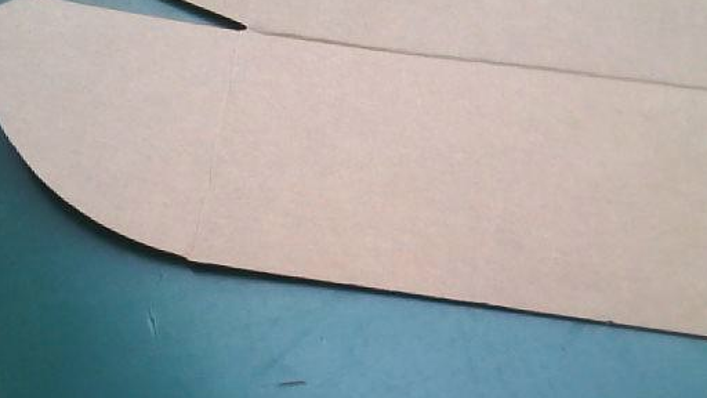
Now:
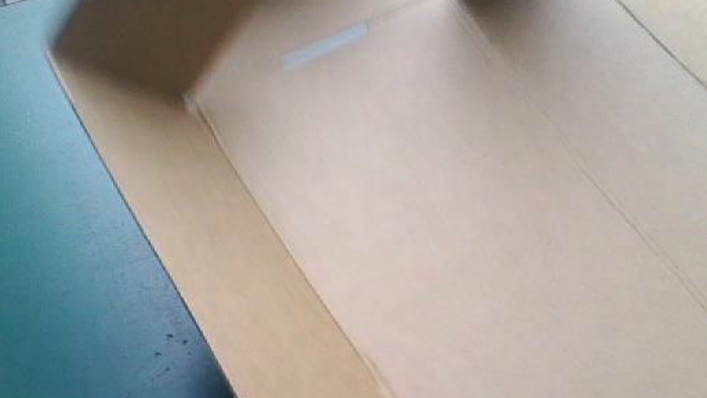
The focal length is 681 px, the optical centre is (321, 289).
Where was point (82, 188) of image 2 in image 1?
out of view
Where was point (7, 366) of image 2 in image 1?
out of view
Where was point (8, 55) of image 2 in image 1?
out of view
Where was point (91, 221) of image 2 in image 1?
out of view
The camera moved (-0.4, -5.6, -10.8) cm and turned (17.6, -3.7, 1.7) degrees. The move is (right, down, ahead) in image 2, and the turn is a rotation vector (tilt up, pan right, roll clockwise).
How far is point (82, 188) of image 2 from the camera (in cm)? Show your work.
Match in image 1: out of view, so can't triangulate
Depth ~ 50.1 cm
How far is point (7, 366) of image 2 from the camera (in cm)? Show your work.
Match in image 1: out of view, so can't triangulate
Depth ~ 40.8 cm
